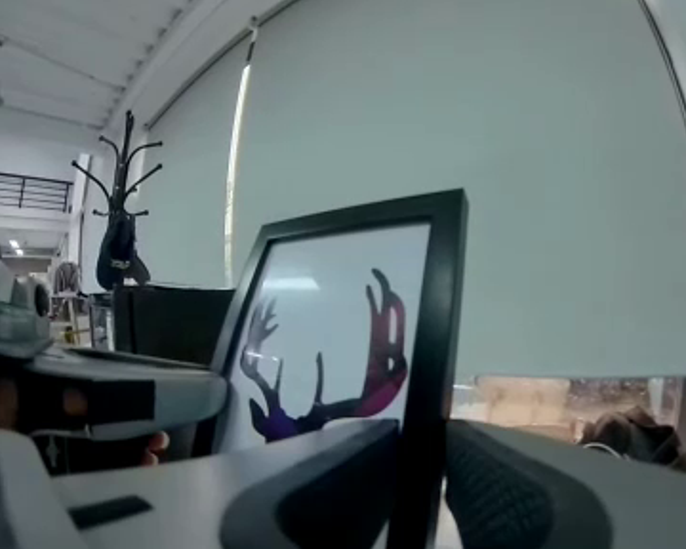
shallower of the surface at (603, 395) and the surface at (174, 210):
surface at (603, 395)
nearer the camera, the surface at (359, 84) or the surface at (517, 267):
surface at (517, 267)
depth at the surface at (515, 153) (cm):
60
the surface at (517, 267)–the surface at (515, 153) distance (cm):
30
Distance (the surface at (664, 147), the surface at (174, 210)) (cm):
230
